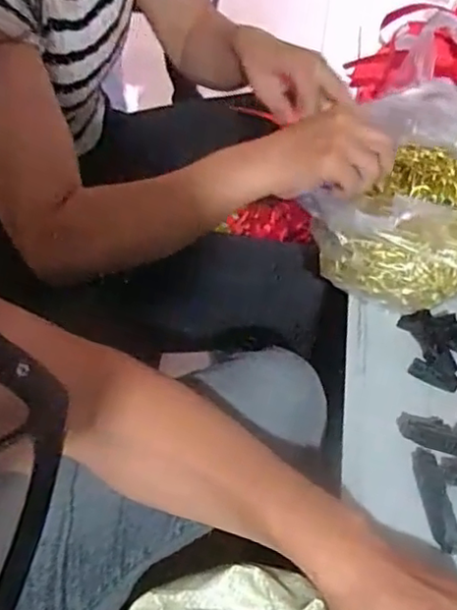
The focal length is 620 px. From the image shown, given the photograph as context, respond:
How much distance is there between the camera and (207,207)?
570mm

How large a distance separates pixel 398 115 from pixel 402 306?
0.597 ft

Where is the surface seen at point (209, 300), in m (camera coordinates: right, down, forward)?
(-0.020, -0.002, 0.767)

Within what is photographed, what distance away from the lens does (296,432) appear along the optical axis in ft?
1.698

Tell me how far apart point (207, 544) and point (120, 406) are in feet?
0.664

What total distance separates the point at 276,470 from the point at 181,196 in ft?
0.876

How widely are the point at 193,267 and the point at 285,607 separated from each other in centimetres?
45.4

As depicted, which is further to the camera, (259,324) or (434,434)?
(259,324)

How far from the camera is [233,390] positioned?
52.2 cm

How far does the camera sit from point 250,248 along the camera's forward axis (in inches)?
30.48

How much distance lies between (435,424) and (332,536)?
0.158 m

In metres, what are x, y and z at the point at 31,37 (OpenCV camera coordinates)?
(-0.147, -0.199, 0.545)

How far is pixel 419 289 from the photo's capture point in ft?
1.762

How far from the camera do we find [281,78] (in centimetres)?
62.3

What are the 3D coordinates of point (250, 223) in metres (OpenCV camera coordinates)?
(0.035, -0.109, 0.913)

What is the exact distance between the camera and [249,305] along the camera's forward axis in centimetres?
75.6

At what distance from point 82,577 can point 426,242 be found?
1.313ft

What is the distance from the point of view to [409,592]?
0.333 meters

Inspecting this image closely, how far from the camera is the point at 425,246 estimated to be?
0.530 metres
